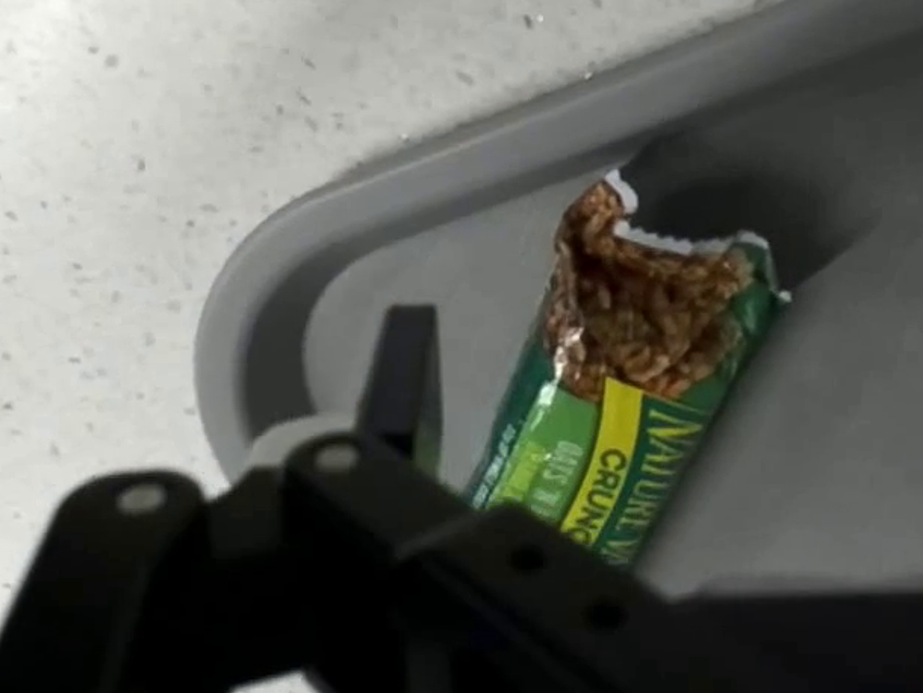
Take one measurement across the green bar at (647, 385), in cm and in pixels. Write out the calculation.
True span ≈ 4.1 cm
Endpoints: (532, 330), (716, 418)
Span in pixels = √((716 − 532)² + (418 − 330)²) = 204 px
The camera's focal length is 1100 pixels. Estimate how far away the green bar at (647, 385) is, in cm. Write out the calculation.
Distance from the camera = focal length × true span ÷ span in pixels = 1100 × 4.1 ÷ 204 = 22.1 cm
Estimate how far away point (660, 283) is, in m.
0.219
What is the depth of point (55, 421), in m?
0.279
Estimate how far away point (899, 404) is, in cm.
24.0
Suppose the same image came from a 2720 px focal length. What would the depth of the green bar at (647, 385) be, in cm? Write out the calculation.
Distance from the camera = focal length × true span ÷ span in pixels = 2720 × 4.1 ÷ 204 = 54.7 cm
